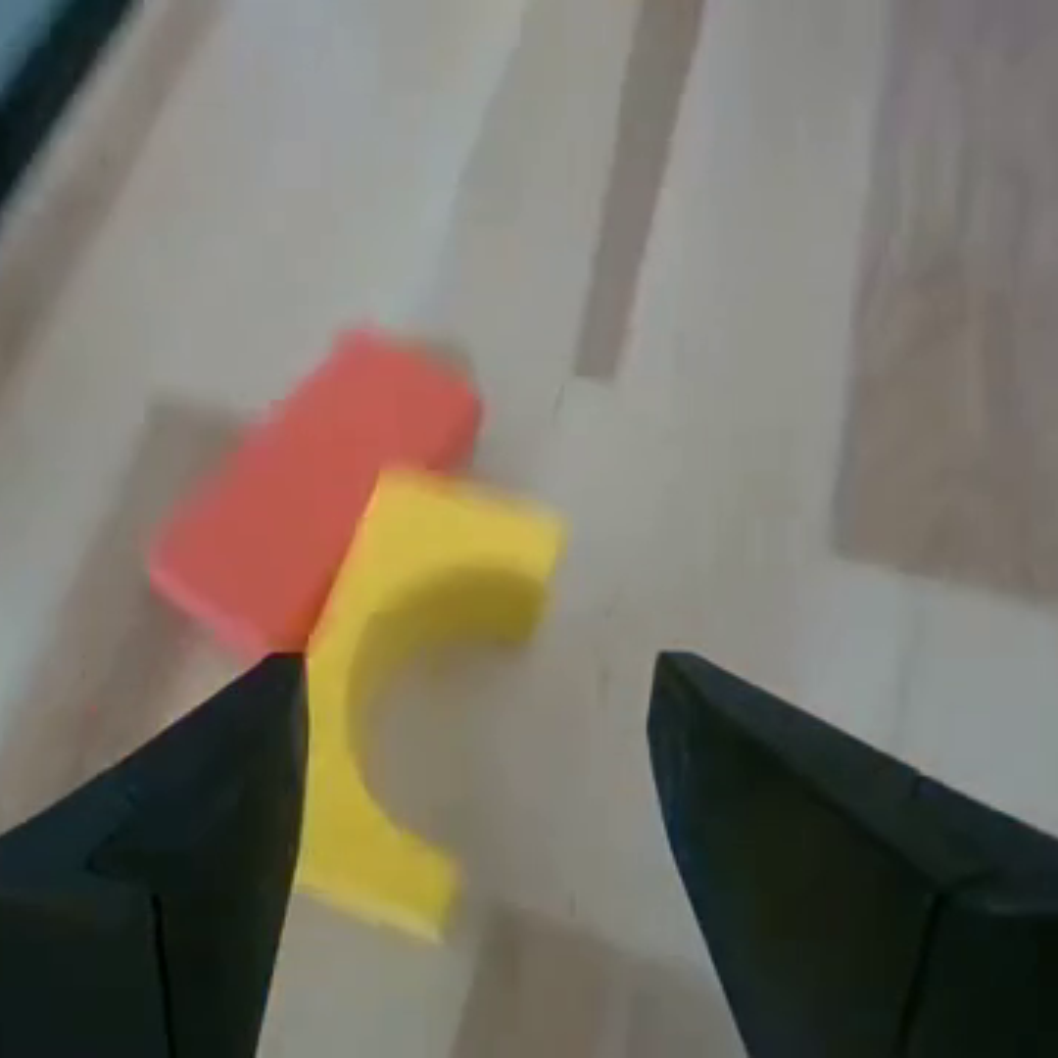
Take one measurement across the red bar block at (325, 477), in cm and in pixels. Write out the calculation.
Physical size: about 6.4 cm
Edges: (197, 622), (435, 354)
Apparent size = sqrt((435 - 197)^2 + (622 - 354)^2) = 358 px
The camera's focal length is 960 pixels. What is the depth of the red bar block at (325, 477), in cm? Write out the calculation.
Depth = focal length * physical size / apparent size = 960 * 6.4 / 358 = 17.2 cm
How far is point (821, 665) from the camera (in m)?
0.160
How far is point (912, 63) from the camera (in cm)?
22.4
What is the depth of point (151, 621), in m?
0.170
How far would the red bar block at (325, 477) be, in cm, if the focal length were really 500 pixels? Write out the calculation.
Depth = focal length * physical size / apparent size = 500 * 6.4 / 358 = 8.9 cm
